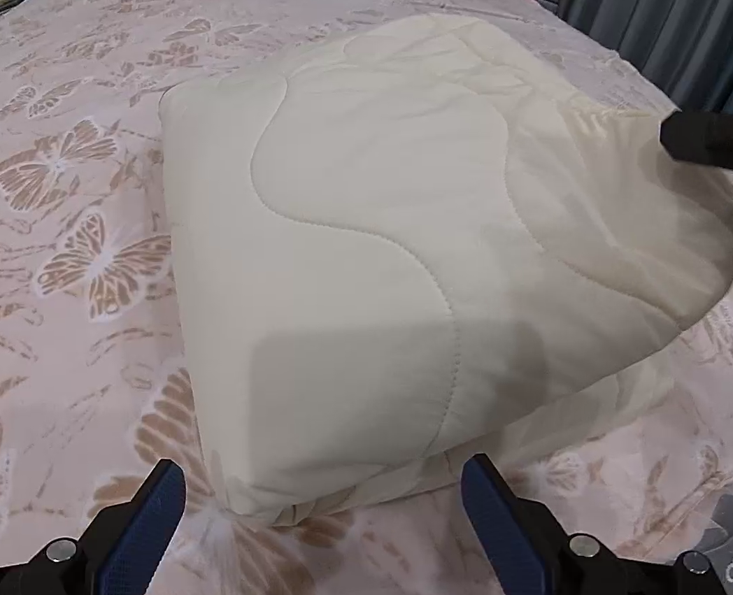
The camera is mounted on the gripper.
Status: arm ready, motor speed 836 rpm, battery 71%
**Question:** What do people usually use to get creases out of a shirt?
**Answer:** An iron

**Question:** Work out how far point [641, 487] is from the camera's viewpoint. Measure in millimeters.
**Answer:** around 214 mm

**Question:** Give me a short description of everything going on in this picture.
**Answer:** A cream quilted cover is folded on a pale pink sheet printed with brown and white butterflies. Two dark gripper jaws reach in from the bottom edge, and another black tip is at the right, by a raised part of the cover. Something dark with vertical ridges is in the top right corner.

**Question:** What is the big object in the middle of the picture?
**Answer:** It is a folded cream quilt or quilted blanket.

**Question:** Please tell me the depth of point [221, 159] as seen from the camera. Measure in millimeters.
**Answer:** around 179 mm

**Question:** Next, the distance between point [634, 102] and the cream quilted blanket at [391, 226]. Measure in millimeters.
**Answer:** around 870 mm

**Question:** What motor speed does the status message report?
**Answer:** 836 rpm

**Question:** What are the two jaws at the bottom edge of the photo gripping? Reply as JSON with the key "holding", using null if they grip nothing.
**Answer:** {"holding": null}

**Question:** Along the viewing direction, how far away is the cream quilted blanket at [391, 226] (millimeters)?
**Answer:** around 139 mm

